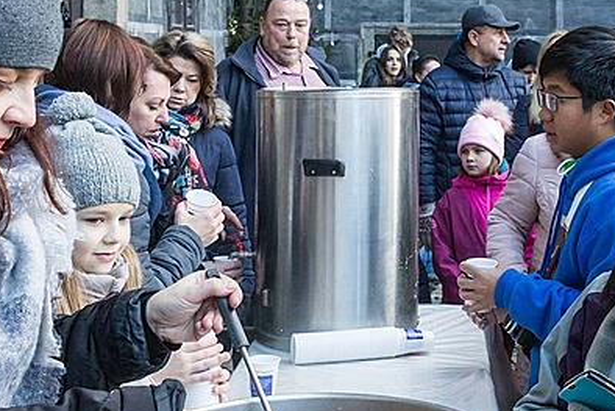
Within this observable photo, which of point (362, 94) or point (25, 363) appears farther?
point (362, 94)

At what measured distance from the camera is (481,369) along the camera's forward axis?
9.01 ft

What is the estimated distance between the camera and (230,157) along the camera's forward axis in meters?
4.19

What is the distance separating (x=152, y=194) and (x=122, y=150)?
0.78 metres

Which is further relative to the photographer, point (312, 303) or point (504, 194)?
point (504, 194)

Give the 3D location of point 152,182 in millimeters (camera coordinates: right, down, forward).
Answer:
(-435, -65, 3241)

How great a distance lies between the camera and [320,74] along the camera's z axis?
16.5ft

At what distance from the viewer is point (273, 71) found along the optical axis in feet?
15.4

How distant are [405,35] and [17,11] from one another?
5805 millimetres

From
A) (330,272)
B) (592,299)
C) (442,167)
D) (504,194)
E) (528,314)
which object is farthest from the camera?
(442,167)

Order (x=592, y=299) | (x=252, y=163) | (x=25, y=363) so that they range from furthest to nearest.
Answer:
(x=252, y=163)
(x=592, y=299)
(x=25, y=363)

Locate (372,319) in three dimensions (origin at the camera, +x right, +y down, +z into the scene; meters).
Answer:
(0.17, 0.29, 2.89)

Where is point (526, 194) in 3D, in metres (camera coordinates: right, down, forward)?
(0.68, -0.03, 3.47)

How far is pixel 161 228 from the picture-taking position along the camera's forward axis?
3.49 meters

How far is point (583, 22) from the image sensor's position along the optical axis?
9.05 meters

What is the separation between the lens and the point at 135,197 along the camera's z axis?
2.47 meters

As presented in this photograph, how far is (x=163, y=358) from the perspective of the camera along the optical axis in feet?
5.54

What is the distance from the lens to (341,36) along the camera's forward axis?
933cm

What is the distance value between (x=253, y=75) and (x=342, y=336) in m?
2.05

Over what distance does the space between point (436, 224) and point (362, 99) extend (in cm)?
175

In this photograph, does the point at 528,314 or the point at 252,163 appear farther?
the point at 252,163

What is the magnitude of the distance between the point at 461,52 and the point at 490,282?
10.0 feet

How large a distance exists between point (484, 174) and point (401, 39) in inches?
104
